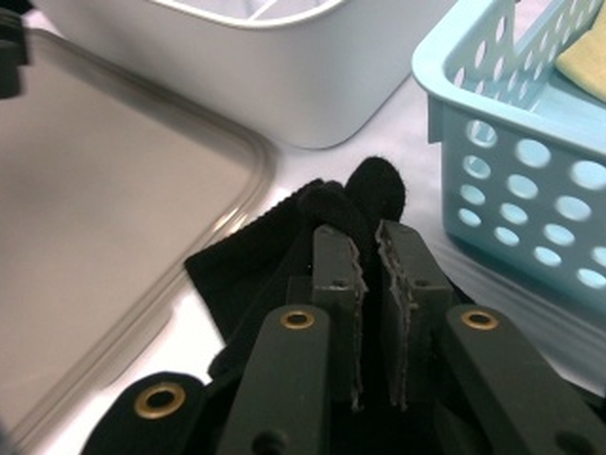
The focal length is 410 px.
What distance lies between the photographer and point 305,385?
5.5cm

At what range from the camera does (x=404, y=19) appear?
19.4 cm

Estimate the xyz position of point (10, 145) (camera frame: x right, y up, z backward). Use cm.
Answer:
(-19.6, 5.5, -28.6)

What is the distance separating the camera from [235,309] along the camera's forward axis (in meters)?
0.167

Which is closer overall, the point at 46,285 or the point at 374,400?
the point at 374,400

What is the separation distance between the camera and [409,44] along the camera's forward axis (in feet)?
0.697

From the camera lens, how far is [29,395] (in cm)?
18.1

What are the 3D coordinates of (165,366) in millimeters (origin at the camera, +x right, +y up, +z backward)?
(-57, -58, -174)

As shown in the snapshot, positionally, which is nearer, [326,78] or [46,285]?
[326,78]

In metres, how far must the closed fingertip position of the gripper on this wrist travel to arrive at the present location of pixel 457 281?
0.072

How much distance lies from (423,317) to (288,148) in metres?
0.165

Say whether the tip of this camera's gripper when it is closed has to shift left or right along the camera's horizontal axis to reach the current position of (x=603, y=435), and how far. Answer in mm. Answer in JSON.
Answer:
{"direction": "right", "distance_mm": 19}

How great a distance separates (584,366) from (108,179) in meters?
0.248

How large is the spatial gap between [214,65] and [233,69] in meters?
0.014

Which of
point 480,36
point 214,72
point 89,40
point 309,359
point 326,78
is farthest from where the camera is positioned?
point 89,40

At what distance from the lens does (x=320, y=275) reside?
0.270 feet

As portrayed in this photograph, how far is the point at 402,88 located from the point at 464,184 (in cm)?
11.3

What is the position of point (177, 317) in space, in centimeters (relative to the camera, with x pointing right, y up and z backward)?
(-5.6, -4.0, -18.6)

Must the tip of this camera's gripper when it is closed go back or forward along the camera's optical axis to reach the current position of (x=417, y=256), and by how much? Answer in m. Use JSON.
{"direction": "back", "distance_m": 0.025}

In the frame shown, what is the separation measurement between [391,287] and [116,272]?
0.164 metres

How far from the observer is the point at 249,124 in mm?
229

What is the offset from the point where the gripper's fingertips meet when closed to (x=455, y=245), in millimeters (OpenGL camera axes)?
(50, -1, -61)

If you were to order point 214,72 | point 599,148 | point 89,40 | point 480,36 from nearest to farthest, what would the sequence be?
point 599,148 → point 480,36 → point 214,72 → point 89,40

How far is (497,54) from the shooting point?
0.144 m

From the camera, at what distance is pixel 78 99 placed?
298mm

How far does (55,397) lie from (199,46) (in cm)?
16.5
